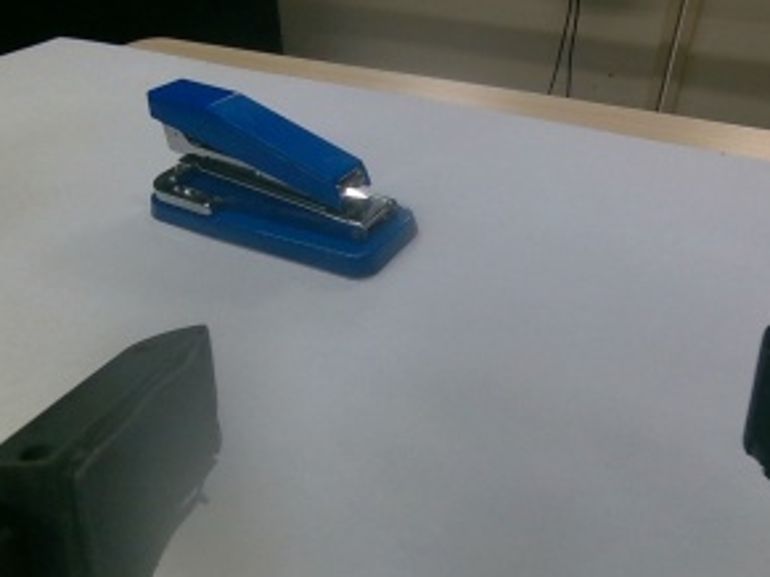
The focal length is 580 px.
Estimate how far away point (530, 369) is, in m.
0.201
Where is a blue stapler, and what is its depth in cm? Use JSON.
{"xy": [265, 189], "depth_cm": 26.0}
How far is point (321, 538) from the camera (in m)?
0.155
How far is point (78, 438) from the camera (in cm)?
6.0
